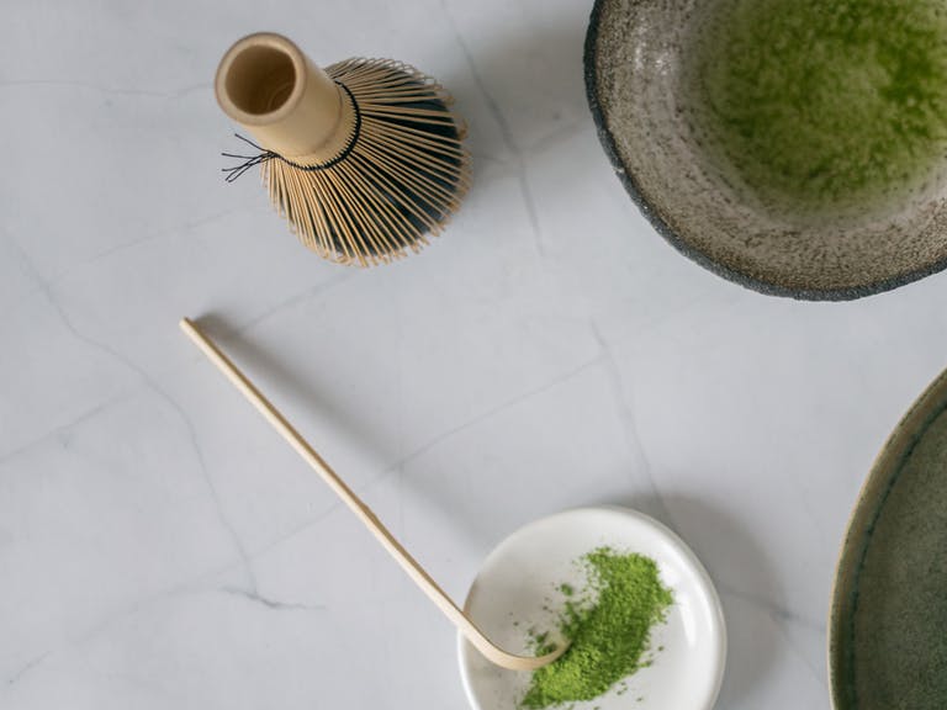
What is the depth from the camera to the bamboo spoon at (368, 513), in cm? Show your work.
Opposite edges: (179, 325), (561, 655)
Actual span across the line of sight ≈ 16.7 cm
Span in pixels = sqrt((561 - 179)^2 + (655 - 325)^2) = 505 px
Focal length ≈ 2520 px
Depth = focal length * actual span / span in pixels = 2520 * 16.7 / 505 = 83.3 cm
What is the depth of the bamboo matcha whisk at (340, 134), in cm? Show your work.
Opposite edges: (223, 155), (468, 155)
Actual span across the line of sight ≈ 7.9 cm
Span in pixels = 468 - 223 = 245 px
Depth = focal length * actual span / span in pixels = 2520 * 7.9 / 245 = 81.3 cm
